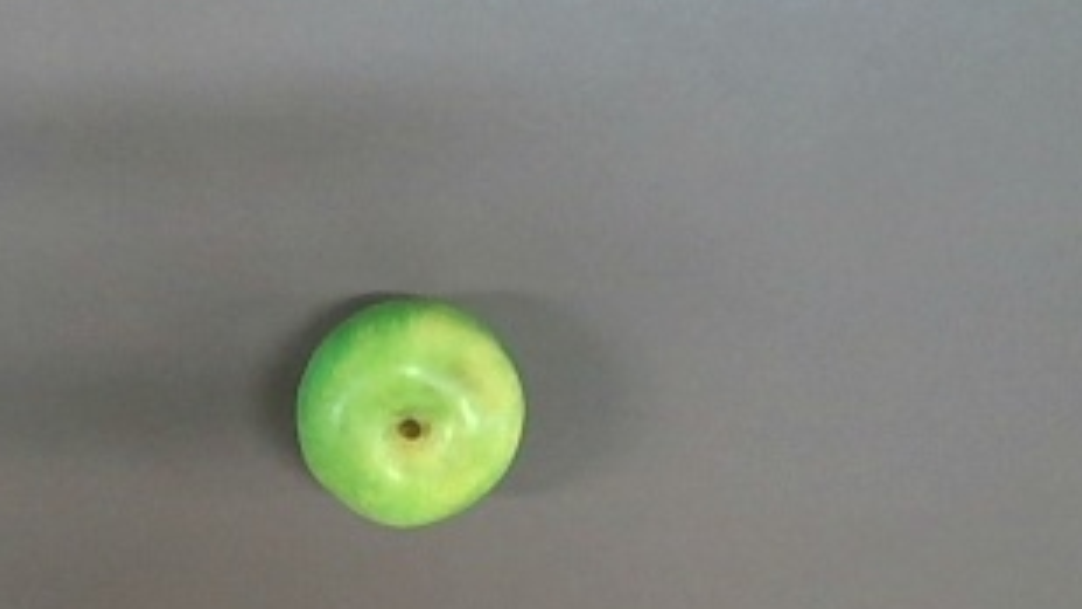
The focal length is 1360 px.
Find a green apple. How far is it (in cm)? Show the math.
Position in the image: (414, 400)
Opposite edges: (330, 491), (489, 333)
Span in pixels = sqrt((489 - 330)**2 + (491 - 333)**2) = 224 px
Actual span ~ 7.9 cm
Depth = focal length * actual span / span in pixels = 1360 * 7.9 / 224 = 48.0 cm
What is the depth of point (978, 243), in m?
0.506
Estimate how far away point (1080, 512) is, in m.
0.532
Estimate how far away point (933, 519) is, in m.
0.536
